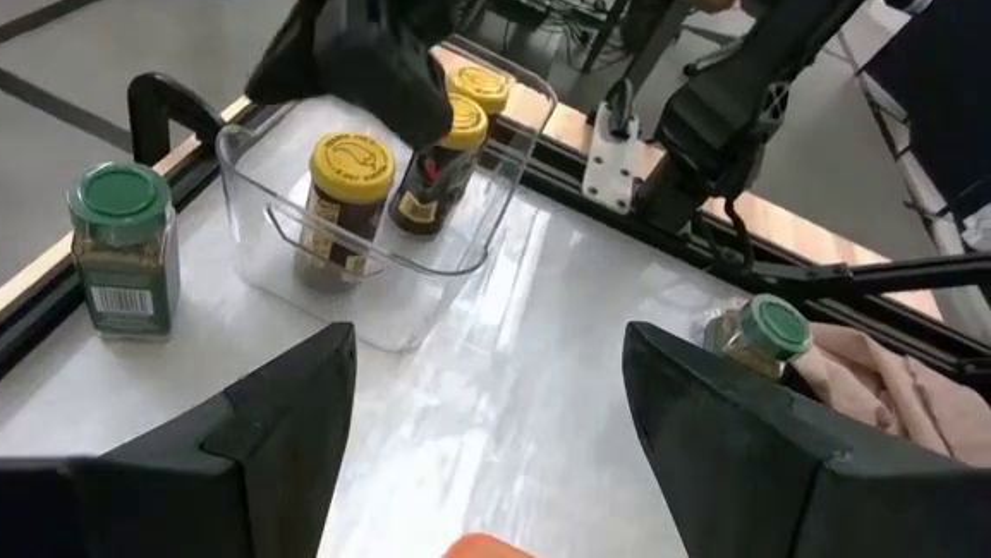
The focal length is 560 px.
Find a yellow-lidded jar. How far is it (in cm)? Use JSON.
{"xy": [443, 163], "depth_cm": 37.5}
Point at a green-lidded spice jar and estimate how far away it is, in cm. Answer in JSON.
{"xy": [119, 198], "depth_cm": 26.2}
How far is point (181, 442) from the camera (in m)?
0.060
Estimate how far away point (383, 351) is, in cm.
37.8
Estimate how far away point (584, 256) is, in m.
0.498
